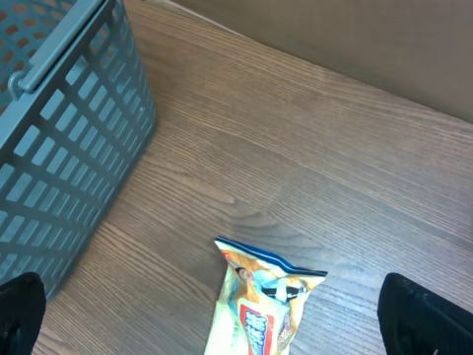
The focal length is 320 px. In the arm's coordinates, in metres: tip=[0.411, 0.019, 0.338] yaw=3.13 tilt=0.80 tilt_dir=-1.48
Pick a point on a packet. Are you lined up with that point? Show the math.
Packet: at (267, 285)
Spot straight below the gripper: (231, 291)
Offset right in the image ≈ 0.041 m
Offset up in the image ≈ 0.007 m
Image right, in the arm's axes = (cos(yaw), sin(yaw)) = (cos(3.13), sin(3.13)) = (-1.000, 0.012)
Image up, in the arm's axes = (-sin(yaw), cos(yaw)) = (-0.012, -1.000)
Move = offset right × image right + offset up × image up = 0.041 × (-1.000, 0.012) + 0.007 × (-0.012, -1.000) = (-0.041, -0.007) m
Goal = tip + move = (0.411, 0.019) + (-0.041, -0.007) = (0.370, 0.012) m
Length of the move = √((-0.041)² + (-0.007)²) = 0.042 m
Lined up (within 0.02 m)? 0.042 ≥ 0.02, so no
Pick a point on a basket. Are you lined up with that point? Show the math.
Basket: at (22, 106)
Spot straight below the gripper: (231, 291)
Offset right in the image ≈ -0.136 m
Offset up in the image ≈ 0.119 m
Image right, in the arm's axes = (cos(yaw), sin(yaw)) = (cos(3.13), sin(3.13)) = (-1.000, 0.012)
Image up, in the arm's axes = (-sin(yaw), cos(yaw)) = (-0.012, -1.000)
Move = offset right × image right + offset up × image up = -0.136 × (-1.000, 0.012) + 0.119 × (-0.012, -1.000) = (0.135, -0.121) m
Goal = tip + move = (0.411, 0.019) + (0.135, -0.121) = (0.546, -0.102) m
Length of the move = √(0.135² + (-0.121)²) = 0.181 m
Lined up (within 0.02 m)? 0.181 ≥ 0.02, so no
